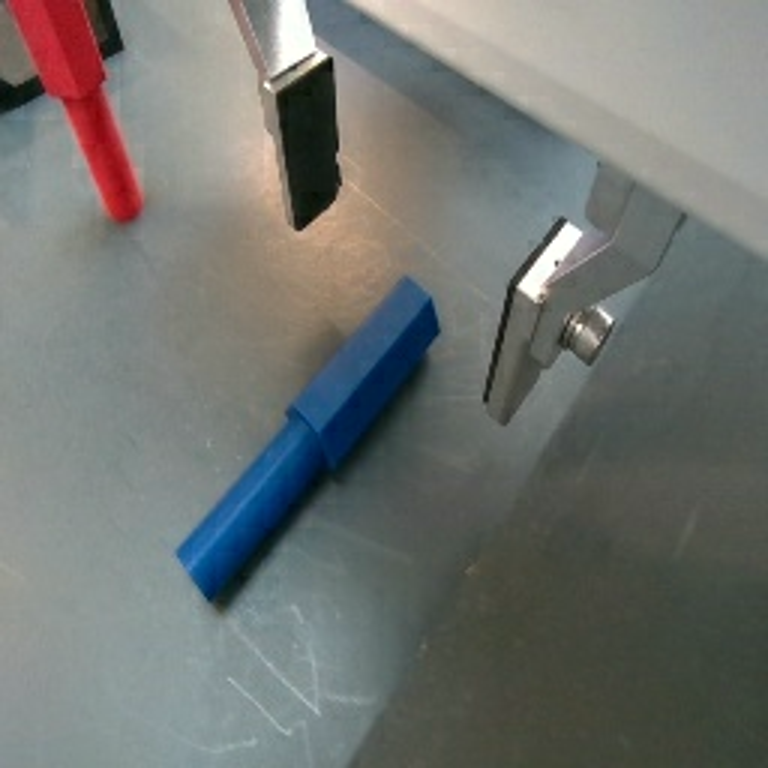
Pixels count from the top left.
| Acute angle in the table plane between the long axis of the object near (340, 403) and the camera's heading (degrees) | 39 deg |
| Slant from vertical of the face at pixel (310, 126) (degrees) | 6 deg |
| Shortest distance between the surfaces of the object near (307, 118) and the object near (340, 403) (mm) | 35 millimeters |
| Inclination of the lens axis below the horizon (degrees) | 56 deg |
